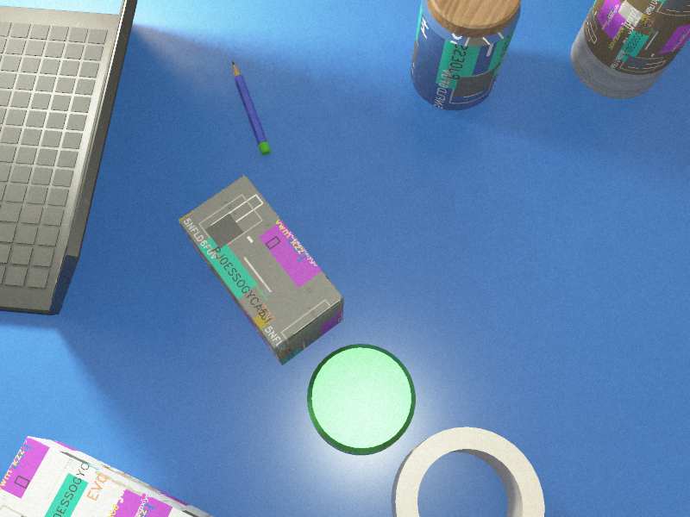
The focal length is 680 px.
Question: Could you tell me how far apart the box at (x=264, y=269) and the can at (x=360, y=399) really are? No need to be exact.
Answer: 125 millimeters or so.

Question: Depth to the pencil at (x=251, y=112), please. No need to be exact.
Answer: 637 millimeters or so.

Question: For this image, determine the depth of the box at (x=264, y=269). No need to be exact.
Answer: 520 millimeters or so.

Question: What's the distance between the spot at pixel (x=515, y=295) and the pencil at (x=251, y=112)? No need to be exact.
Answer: About 294 millimeters.

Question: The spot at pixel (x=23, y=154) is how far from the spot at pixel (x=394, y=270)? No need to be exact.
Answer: Roughly 353 millimeters.

